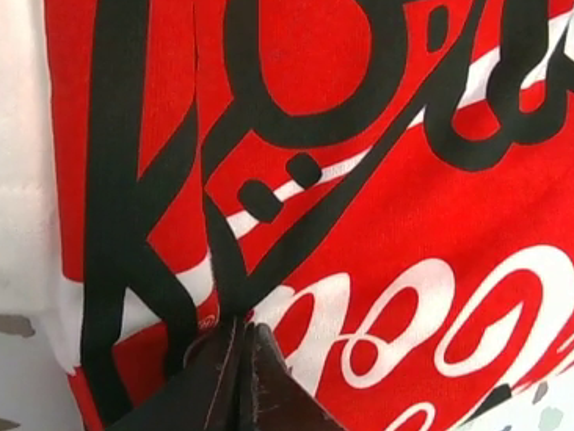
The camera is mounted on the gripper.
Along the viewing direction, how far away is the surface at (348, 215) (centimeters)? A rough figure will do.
15 cm.
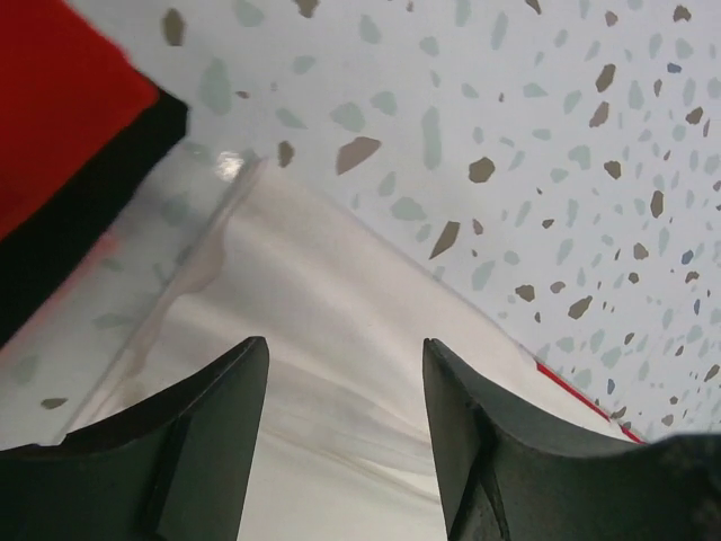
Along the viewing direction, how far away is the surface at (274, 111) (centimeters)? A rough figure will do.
20 cm.
